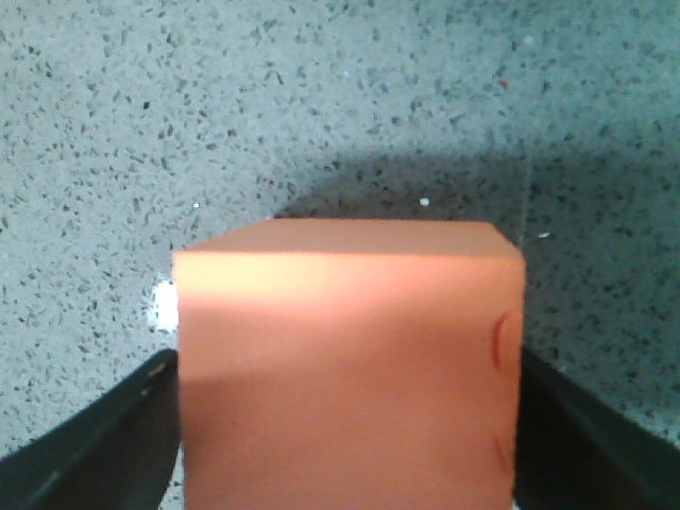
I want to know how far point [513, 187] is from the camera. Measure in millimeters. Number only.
141

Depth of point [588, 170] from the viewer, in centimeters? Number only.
13.8

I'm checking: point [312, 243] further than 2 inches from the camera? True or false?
True

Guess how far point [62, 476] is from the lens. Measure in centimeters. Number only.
6.9

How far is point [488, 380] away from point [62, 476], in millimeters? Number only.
65

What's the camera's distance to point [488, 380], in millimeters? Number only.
88

